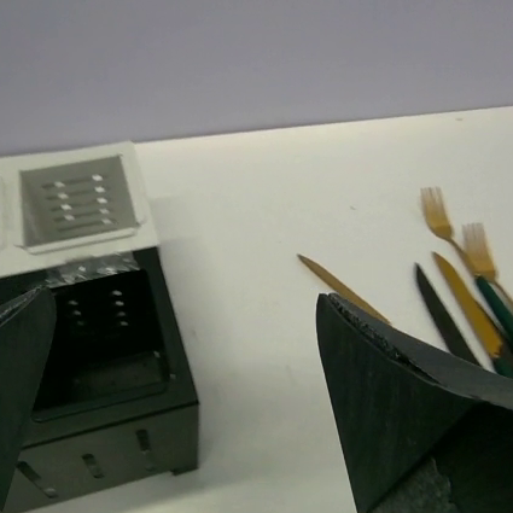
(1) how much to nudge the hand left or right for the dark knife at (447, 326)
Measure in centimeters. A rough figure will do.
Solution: 22 cm to the right
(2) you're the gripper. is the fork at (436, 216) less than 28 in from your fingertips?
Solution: yes
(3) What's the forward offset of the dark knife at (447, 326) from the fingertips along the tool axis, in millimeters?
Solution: 128 mm
